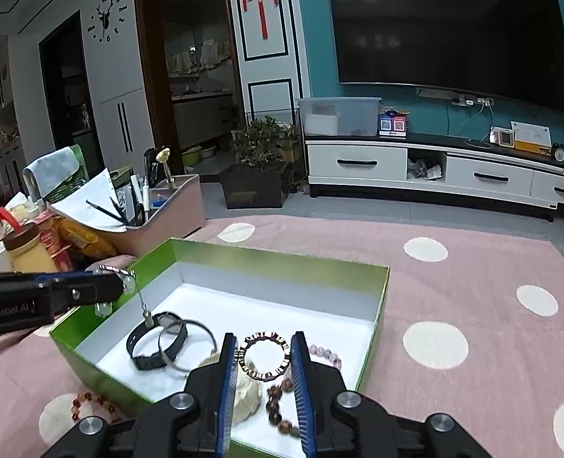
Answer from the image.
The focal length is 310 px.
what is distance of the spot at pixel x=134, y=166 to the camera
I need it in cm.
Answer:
274.6 centimetres
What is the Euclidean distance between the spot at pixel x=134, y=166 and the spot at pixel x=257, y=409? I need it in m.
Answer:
2.992 metres
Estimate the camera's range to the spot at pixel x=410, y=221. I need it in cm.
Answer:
157.7 centimetres
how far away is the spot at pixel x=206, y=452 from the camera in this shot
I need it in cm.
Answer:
5.9 centimetres
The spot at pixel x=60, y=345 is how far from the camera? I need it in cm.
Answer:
21.8 centimetres
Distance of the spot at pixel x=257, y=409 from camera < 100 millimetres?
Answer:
no
